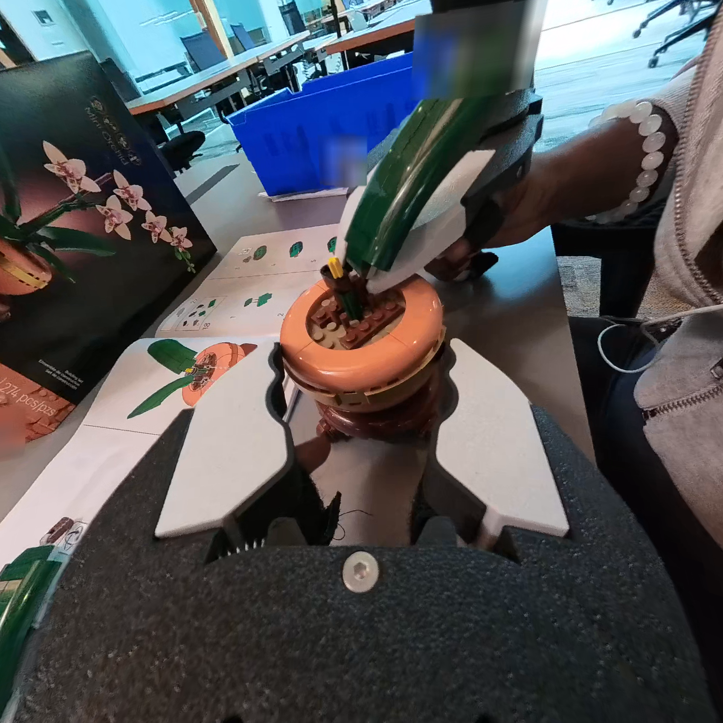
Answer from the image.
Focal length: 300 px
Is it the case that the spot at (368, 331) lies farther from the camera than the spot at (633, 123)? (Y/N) N
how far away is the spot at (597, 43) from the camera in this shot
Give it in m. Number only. 3.10
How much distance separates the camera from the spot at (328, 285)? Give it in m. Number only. 0.14
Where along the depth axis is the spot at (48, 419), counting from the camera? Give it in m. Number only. 0.24
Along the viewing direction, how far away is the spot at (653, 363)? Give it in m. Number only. 0.22
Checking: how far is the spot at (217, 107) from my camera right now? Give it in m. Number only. 2.71
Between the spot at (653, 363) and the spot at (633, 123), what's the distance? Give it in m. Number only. 0.16
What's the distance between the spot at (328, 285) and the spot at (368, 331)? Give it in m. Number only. 0.03
